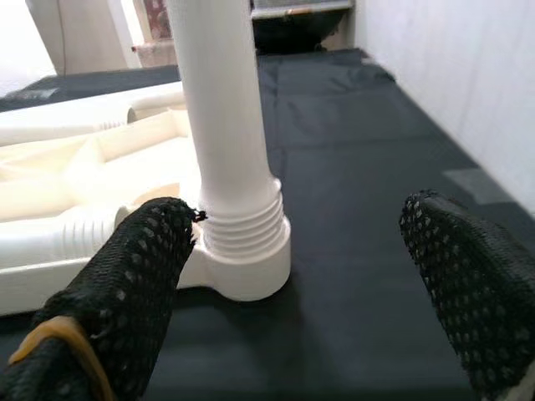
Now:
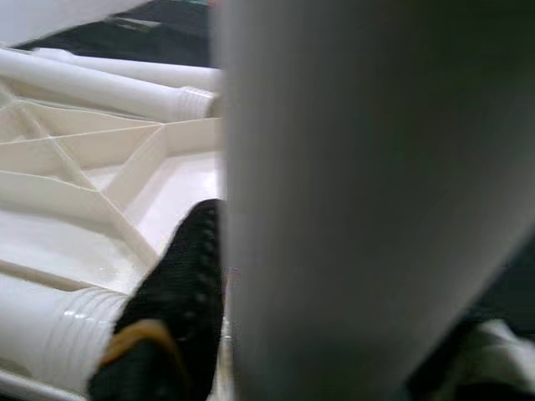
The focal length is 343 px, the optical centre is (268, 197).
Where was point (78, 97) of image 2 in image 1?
[5, 140]
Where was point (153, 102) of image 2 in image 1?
[76, 123]
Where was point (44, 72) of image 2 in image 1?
out of view
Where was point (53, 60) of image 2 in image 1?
out of view
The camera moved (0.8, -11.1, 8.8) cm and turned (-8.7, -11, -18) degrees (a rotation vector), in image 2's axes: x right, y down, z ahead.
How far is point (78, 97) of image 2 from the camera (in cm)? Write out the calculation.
In image 1: (5, 140)
Lens distortion: small
With the camera's turn undone = (5, 140) rotated by (8.7, 11, 18) degrees = (121, 30)
Shift in y = 30 - 97 = -67 px
Pixels from centre = 30 - 197 = -167 px
Depth = (focal length * move down - pixels from centre * move ahead) / shift = (343 * (-11.1) - (-167) * 8.8) / (-67) = (-3807.3 - (-1469.6)) / (-67) = -2337.7 / (-67) = 34.9 cm
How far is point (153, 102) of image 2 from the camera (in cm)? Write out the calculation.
In image 1: (76, 123)
Lens distortion: small
With the camera's turn undone = (76, 123) rotated by (8.7, 11, 18) degrees = (185, 29)
Shift in y = 29 - 102 = -73 px
Pixels from centre = 29 - 197 = -168 px
Depth = (focal length * move down - pixels from centre * move ahead) / shift = (343 * (-11.1) - (-168) * 8.8) / (-73) = (-3807.3 - (-1478.4)) / (-73) = -2328.9 / (-73) = 31.9 cm
